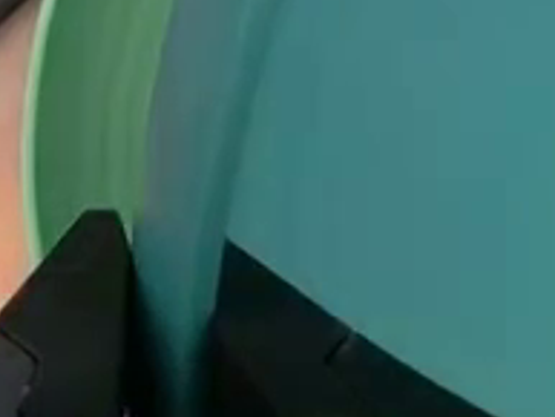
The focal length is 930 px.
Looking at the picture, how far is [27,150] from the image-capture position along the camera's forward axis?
0.631 feet

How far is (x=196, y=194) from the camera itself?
0.080 m

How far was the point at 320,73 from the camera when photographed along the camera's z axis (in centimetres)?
11.6

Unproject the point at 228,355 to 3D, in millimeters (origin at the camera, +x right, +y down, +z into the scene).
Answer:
(-4, 11, 76)

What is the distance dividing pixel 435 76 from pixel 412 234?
0.070 feet

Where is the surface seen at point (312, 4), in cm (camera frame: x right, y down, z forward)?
(0.4, -2.4, 11.1)

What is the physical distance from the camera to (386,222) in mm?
129

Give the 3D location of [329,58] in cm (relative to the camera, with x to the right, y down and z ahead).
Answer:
(0.6, -1.8, 11.6)

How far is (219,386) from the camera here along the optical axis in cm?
7.8

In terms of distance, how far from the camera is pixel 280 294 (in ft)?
0.281

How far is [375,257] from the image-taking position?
130 millimetres

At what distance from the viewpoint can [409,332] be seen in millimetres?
136

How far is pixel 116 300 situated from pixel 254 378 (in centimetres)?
1.6

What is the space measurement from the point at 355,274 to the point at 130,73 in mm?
93

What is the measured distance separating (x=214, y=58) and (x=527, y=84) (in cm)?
6.8

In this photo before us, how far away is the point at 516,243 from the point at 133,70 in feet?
0.306

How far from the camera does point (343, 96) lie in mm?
119
